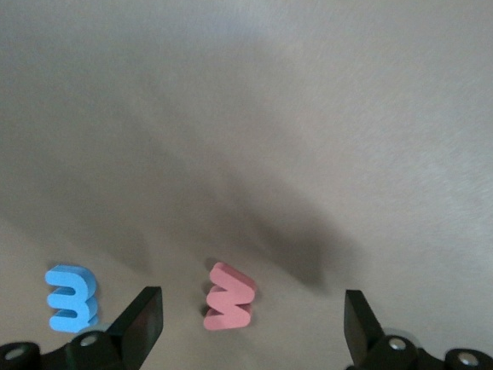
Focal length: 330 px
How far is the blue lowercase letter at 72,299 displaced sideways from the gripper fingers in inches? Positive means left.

+3.9

